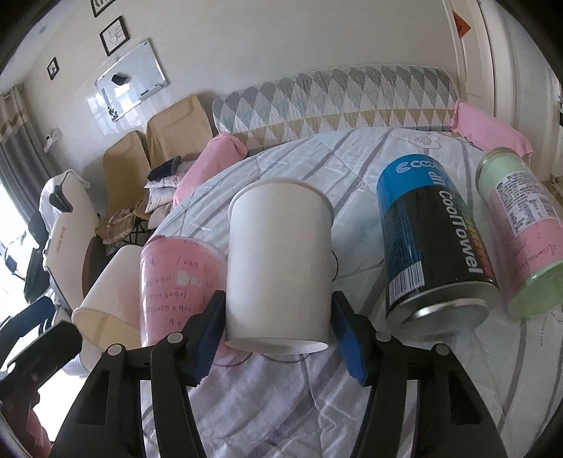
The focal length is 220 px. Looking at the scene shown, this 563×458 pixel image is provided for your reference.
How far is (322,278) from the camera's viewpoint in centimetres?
10.1

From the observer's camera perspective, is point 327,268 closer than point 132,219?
Yes

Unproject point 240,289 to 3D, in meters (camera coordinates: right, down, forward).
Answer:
(-0.017, 0.022, 0.098)

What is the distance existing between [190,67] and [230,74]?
27.3 centimetres

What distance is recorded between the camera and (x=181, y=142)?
1.211 metres

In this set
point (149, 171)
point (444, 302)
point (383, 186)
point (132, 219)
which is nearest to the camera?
point (444, 302)

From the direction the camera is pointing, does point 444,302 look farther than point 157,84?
No

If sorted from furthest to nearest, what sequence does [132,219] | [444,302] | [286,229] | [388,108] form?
1. [132,219]
2. [388,108]
3. [286,229]
4. [444,302]

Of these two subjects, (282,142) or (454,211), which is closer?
(454,211)

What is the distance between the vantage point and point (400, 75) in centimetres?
81.6

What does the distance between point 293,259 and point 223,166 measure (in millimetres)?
921

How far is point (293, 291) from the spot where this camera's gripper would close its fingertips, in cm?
4.1

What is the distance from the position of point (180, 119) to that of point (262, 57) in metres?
0.636

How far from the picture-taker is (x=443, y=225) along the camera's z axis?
7.9cm

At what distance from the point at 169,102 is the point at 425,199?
1.569m

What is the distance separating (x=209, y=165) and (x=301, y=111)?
58.5 cm

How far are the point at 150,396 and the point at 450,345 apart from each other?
0.667 feet

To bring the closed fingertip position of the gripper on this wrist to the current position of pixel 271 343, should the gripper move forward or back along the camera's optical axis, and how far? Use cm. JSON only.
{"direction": "back", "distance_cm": 3.9}

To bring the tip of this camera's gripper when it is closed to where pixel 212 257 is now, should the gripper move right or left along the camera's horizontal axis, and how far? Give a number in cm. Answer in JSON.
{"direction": "left", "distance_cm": 4.1}

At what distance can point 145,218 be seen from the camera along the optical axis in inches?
43.60

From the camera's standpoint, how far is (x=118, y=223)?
1.224 meters

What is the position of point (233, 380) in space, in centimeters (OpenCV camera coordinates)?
(-2.7, 8.5, 11.2)

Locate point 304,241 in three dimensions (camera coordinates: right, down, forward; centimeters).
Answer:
(1.3, 0.0, 10.4)

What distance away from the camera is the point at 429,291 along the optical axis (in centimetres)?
6.8

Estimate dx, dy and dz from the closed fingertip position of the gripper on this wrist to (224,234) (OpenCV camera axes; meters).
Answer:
(-0.054, -0.043, 0.081)

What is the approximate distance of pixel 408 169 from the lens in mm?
115

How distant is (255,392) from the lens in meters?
0.103
